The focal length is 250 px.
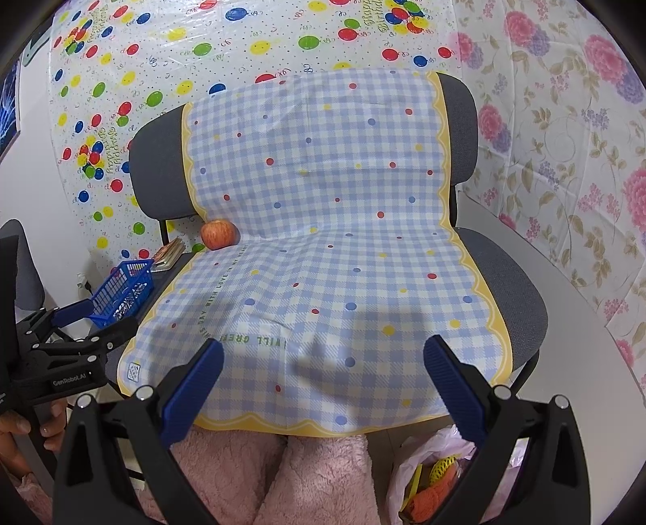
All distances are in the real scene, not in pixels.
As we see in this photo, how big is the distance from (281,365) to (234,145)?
425 millimetres

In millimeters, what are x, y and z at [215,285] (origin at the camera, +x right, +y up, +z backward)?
(-186, -23, -405)

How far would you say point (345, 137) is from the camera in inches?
17.24

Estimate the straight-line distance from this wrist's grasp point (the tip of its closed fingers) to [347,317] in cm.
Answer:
19.0

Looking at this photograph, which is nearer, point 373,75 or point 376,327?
point 376,327

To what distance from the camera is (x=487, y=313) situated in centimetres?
28.1

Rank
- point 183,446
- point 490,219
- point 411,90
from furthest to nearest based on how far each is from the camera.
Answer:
1. point 490,219
2. point 411,90
3. point 183,446

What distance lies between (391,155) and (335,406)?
0.451 m

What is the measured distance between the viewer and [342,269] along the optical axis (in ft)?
1.302

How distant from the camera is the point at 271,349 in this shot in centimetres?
29.1

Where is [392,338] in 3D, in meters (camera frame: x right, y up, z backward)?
(0.084, -0.079, -0.283)

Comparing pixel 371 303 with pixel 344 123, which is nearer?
pixel 371 303

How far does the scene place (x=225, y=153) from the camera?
0.448 metres

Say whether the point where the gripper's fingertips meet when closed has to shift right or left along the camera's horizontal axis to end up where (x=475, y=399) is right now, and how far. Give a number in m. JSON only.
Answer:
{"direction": "right", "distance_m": 0.050}

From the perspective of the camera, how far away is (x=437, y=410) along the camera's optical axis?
0.252 metres

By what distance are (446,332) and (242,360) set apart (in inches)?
10.00

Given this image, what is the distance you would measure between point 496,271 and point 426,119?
12.80 inches

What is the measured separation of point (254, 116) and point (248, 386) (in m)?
0.476

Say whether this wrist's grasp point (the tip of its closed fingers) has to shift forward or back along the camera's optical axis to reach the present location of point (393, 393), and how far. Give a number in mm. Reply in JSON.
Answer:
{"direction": "forward", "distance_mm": 117}

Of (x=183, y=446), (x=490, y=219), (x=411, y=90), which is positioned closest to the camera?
(x=183, y=446)

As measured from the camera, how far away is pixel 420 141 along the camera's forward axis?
42.5 centimetres

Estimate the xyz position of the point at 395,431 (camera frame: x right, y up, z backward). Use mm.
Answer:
(183, -400, -511)

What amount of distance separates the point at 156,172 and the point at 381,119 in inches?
20.62

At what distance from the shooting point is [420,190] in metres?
0.479

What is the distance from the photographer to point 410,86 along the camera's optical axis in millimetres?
382

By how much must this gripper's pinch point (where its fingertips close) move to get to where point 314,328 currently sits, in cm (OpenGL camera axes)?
(-1.0, -3.0, -16.5)

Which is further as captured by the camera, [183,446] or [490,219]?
[490,219]
